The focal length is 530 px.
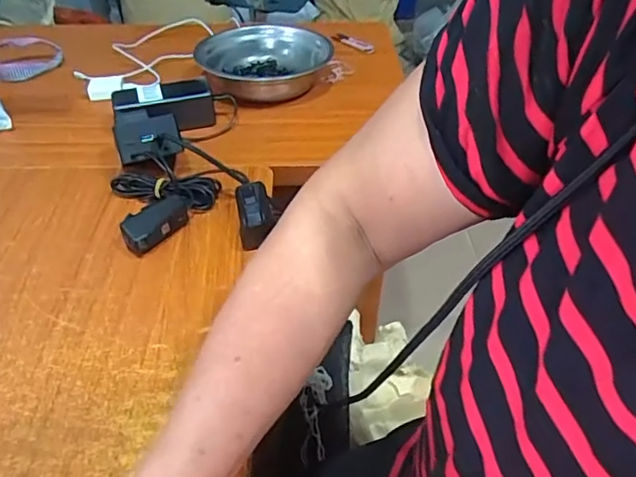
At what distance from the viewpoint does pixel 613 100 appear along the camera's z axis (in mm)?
185

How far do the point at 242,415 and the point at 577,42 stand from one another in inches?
9.05

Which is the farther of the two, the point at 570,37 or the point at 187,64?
the point at 187,64

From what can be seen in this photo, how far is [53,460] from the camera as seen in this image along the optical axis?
37.6 cm

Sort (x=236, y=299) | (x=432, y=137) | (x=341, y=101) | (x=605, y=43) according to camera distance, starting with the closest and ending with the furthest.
(x=605, y=43), (x=432, y=137), (x=236, y=299), (x=341, y=101)

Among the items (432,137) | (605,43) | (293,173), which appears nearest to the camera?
(605,43)

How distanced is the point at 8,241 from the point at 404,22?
7.735 feet

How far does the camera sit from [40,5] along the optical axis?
120.6 centimetres

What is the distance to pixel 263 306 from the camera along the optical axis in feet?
0.997

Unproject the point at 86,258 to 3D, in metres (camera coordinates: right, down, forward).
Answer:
(-0.230, 0.019, 0.521)

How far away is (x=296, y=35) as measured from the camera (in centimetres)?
82.3

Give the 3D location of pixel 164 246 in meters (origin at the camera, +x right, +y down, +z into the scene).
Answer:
(-0.154, 0.008, 0.529)

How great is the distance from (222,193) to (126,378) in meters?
0.242

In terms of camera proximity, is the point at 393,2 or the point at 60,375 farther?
the point at 393,2

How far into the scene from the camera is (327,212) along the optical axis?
12.71 inches

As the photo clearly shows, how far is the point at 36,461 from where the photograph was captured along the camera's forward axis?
0.374 m

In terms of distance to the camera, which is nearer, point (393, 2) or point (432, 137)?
point (432, 137)

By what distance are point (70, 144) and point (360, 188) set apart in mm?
510

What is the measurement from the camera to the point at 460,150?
24.3 cm

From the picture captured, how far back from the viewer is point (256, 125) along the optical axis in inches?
27.99

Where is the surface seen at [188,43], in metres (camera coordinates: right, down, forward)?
(-0.251, -0.379, 1.011)

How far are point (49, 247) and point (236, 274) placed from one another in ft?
0.657

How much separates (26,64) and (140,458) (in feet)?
2.362
